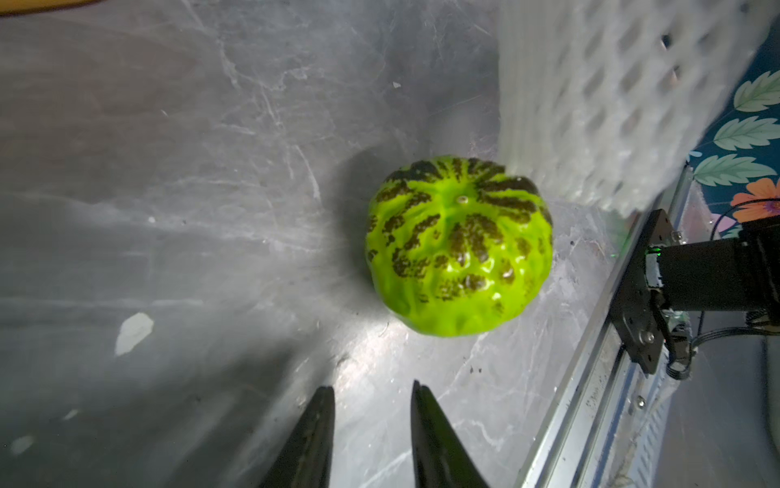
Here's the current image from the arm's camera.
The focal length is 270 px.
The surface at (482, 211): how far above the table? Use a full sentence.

The surface at (482, 211) is 0.063 metres above the table.

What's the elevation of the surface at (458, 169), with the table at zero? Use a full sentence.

Relative to the table, the height of the surface at (458, 169) is 0.052 metres.

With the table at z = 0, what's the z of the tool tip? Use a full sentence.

To bring its tips level with the table, the hand must descend 0.036 metres.

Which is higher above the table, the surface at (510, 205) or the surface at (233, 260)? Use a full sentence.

The one that's higher is the surface at (510, 205).

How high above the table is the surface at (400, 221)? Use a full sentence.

The surface at (400, 221) is 0.045 metres above the table.

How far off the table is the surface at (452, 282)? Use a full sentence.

Measured up from the table, the surface at (452, 282) is at 0.058 metres.

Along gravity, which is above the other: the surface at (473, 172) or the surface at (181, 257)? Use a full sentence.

The one that's higher is the surface at (473, 172).

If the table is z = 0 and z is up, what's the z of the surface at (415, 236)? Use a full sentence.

Relative to the table, the height of the surface at (415, 236) is 0.050 metres.

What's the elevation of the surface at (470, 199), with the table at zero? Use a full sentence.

Relative to the table, the height of the surface at (470, 199) is 0.059 metres.

